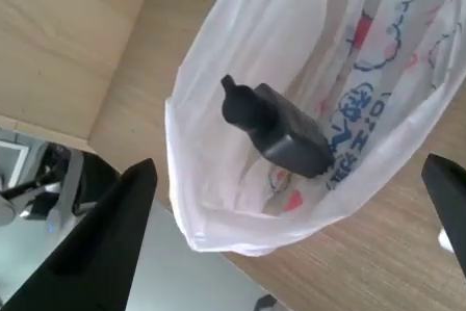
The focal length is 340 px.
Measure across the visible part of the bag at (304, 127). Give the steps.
Real size ≈ 21.1 cm
Opposite edges: (165, 127), (433, 127)
Size in pixels = 433 − 165 = 268 px
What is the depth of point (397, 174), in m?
0.31
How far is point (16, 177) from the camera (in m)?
2.50
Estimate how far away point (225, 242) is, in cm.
28.2
